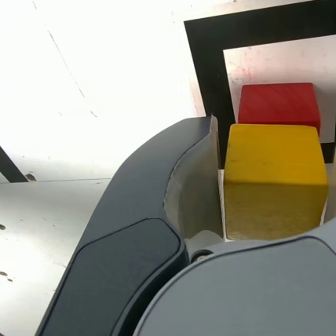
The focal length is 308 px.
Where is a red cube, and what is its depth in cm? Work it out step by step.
Position in the image: (278, 102)
Opposite edges: (240, 98), (319, 109)
Apparent size = sqrt((319 - 240)^2 + (109 - 98)^2) = 80 px
Physical size ≈ 4.2 cm
Distance = focal length * physical size / apparent size = 308 * 4.2 / 80 = 16.2 cm
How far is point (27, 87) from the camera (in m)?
0.201
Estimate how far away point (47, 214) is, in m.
0.291
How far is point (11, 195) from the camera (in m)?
0.279
